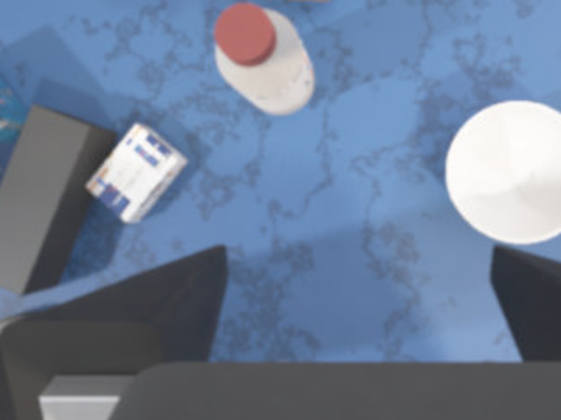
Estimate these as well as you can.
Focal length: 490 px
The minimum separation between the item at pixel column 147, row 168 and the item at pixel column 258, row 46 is 6 cm.
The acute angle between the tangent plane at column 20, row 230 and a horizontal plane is 0 degrees.
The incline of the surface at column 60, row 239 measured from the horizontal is 90 degrees.
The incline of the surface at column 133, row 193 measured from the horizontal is 1 degree.
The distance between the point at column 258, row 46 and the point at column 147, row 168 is 14 cm.
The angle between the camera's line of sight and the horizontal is 79 degrees.
